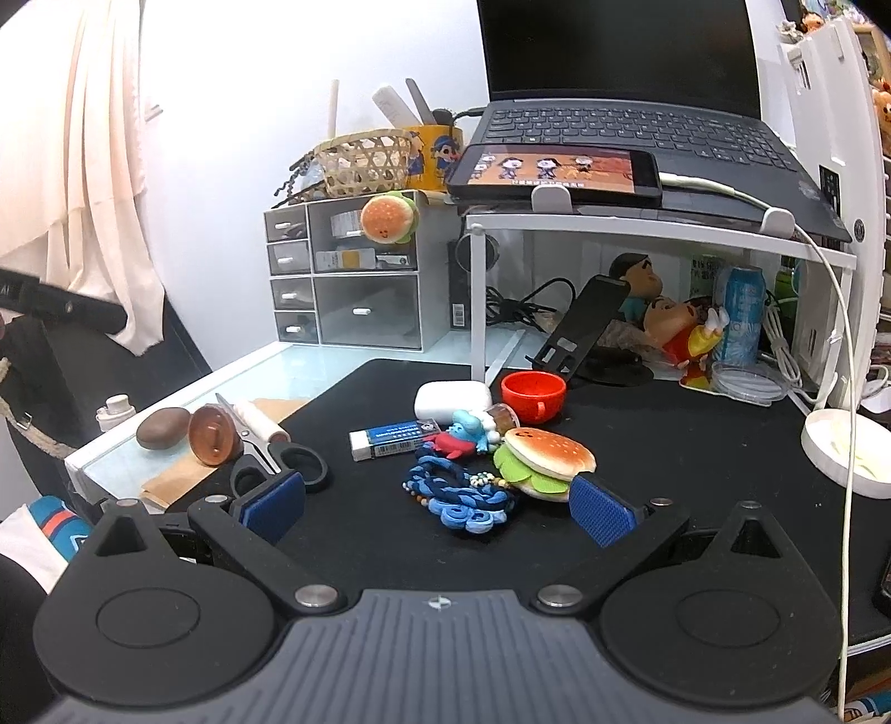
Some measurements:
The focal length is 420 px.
In terms of real-world dimensions, which object is larger, the round brown disc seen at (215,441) or the drawer seen at (372,310)?
1: the drawer 2: the round brown disc
1

Which direction, right or left, gets the drawer seen at (372,310) over to the red cup?
1: right 2: left
1

Tell me: right or left, which way does the round brown disc have to move to be centred across the width of the photo?
1: right 2: left
1

Seen from the camera, does the drawer seen at (372,310) have to move closer or farther to get over to the round brown disc?
1: farther 2: closer
2

Looking at the drawer seen at (372,310), would the red cup have to come closer to the camera or go farther from it to end up there?
1: farther 2: closer
1

Quick one: in the image, is the round brown disc down or up from the drawer seen at (372,310)?
1: up 2: down
2

